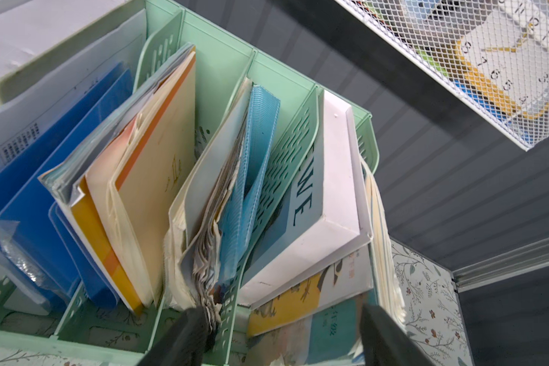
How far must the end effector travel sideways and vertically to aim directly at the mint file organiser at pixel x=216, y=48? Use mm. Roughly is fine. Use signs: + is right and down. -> -70, -80
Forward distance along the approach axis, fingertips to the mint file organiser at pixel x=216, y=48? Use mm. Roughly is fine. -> 248
